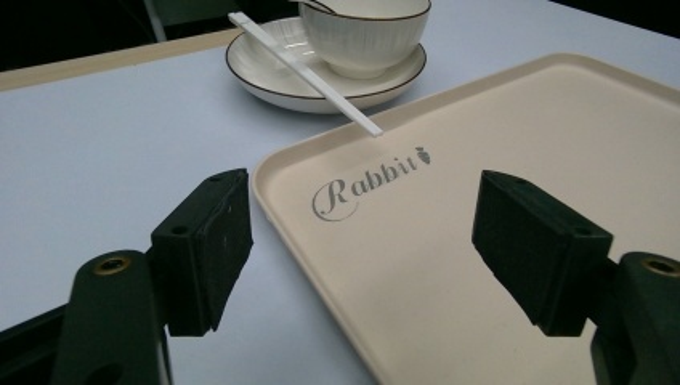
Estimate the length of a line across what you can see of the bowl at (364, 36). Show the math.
Physical span: about 9.4 cm
Edge pixels: (308, 39), (419, 39)
Apparent span = 419 - 308 = 111 px
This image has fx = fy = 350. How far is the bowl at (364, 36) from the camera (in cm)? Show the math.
Depth = focal length * physical span / apparent span = 350 * 9.4 / 111 = 29.6 cm
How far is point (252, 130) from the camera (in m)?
0.278
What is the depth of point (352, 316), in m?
0.168
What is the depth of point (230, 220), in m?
0.083
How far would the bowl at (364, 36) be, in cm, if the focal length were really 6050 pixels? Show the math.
Depth = focal length * physical span / apparent span = 6050 * 9.4 / 111 = 512.3 cm
